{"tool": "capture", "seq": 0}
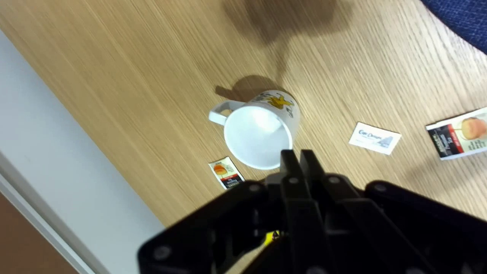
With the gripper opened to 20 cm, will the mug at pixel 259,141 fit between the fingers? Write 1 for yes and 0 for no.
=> 1
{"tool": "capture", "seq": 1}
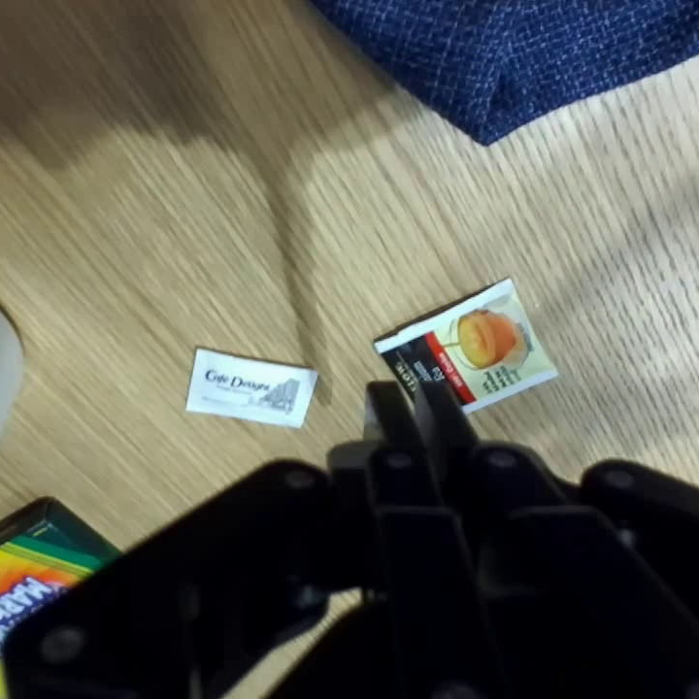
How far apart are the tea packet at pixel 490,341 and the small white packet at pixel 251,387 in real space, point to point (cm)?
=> 10.9 cm
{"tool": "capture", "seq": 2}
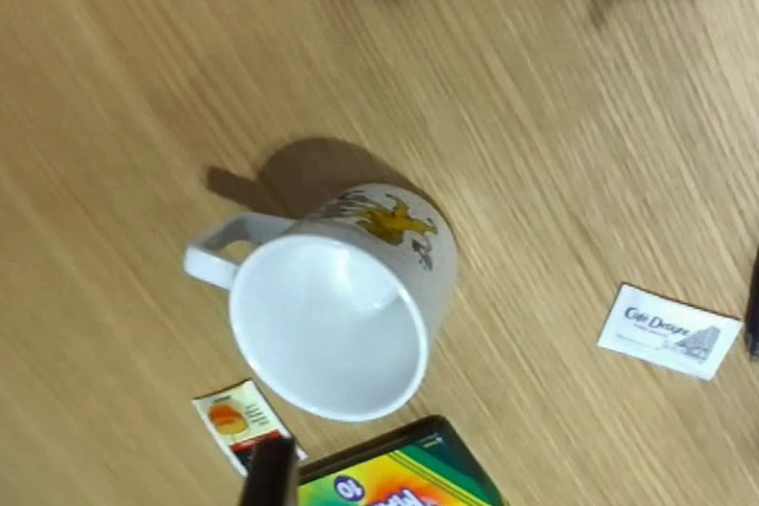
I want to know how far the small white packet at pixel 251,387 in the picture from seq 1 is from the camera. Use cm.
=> 33.2 cm
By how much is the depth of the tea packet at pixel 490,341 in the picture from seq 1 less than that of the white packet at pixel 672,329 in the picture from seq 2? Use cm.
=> 10.3 cm
